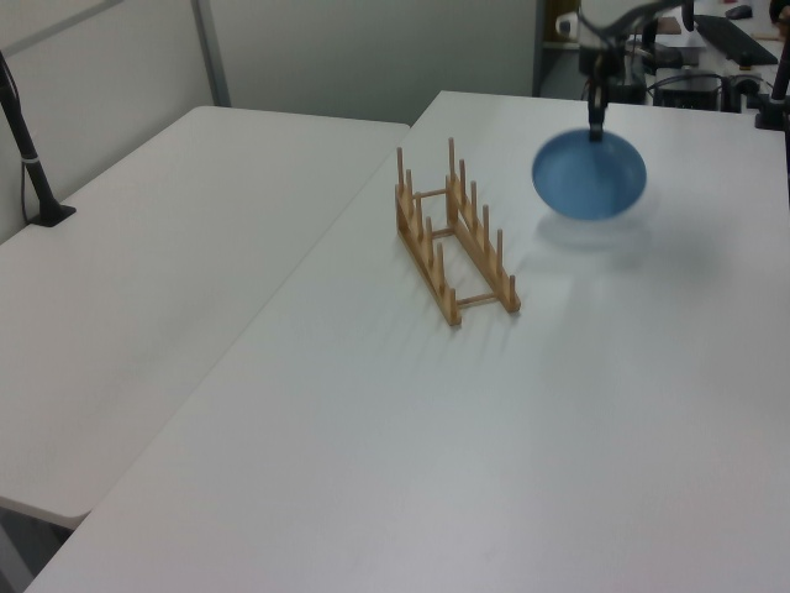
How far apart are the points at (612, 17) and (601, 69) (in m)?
0.185
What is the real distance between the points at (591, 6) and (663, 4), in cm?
10.7
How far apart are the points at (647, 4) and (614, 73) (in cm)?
23.0
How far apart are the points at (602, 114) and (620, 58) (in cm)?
9.4
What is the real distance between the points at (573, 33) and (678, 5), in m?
0.271
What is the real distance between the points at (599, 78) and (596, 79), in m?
0.005
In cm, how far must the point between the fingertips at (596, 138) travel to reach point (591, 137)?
1.4
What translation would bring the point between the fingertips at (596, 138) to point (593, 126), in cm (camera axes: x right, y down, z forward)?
-1.5, -1.6, -3.0
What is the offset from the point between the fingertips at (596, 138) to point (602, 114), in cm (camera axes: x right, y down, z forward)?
-1.2, -2.5, -8.6
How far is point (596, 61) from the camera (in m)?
1.260
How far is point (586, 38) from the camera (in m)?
1.242
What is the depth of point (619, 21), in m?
1.086
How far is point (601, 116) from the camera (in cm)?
130.5
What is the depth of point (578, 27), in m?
1.251
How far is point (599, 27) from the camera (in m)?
1.110
